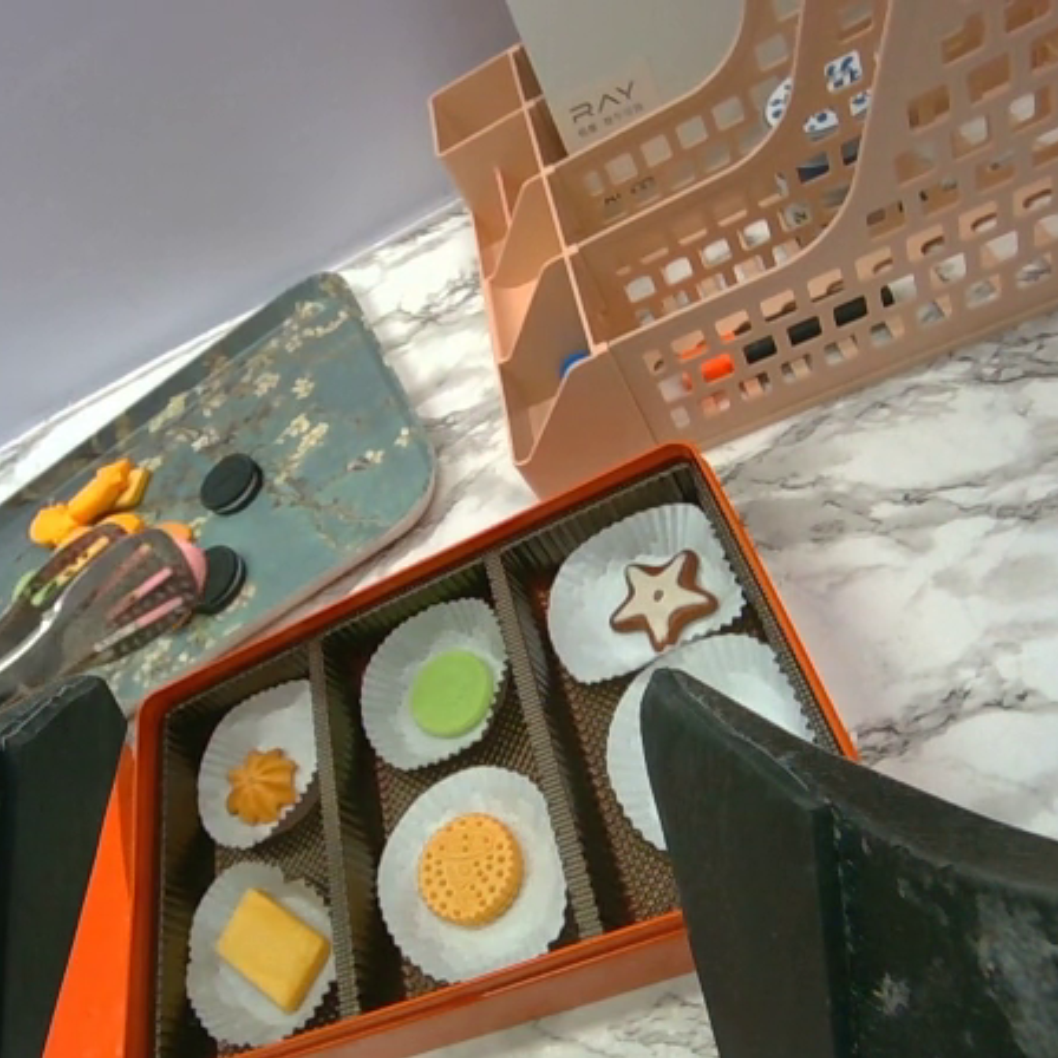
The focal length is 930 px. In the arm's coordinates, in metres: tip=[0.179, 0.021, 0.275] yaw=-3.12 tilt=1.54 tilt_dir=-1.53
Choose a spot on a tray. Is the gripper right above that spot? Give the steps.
Tray: pixel (386, 1009)
Going straight down, the gripper lands at: (763, 1021)
Error right in the picture: about -0.123 m
Error up in the picture: about 0.008 m
Picture right, in the arm's axes = (cos(yaw), sin(yaw)) = (cos(-3.12), sin(-3.12)) = (-1.000, -0.022)
Picture up, in the arm's axes = (-sin(yaw), cos(yaw)) = (0.022, -1.000)
Move = error right * picture right + error up * picture up = -0.123 * (-1.000, -0.022) + 0.008 * (0.022, -1.000) = (0.123, -0.005) m
Goal = tip + move = (0.179, 0.021) + (0.123, -0.005) = (0.302, 0.016) m
Distance to move = sqrt(0.123^2 + (-0.005)^2) = 0.123 m
Lined up (within 0.02 m)? 0.123 >= 0.02, so no
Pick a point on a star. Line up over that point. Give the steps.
Star: pixel (664, 603)
Going straight down, the gripper lands at: (763, 1021)
Error right in the picture: about 0.001 m
Error up in the picture: about 0.174 m
Picture right, in the arm's axes = (cos(yaw), sin(yaw)) = (cos(-3.12), sin(-3.12)) = (-1.000, -0.022)
Picture up, in the arm's axes = (-sin(yaw), cos(yaw)) = (0.022, -1.000)
Move = error right * picture right + error up * picture up = 0.001 * (-1.000, -0.022) + 0.174 * (0.022, -1.000) = (0.003, -0.174) m
Goal = tip + move = (0.179, 0.021) + (0.003, -0.174) = (0.182, -0.153) m
Distance to move = sqrt(0.003^2 + (-0.174)^2) = 0.174 m
Lined up to begin with (within 0.02 m)? 0.174 >= 0.02, so no
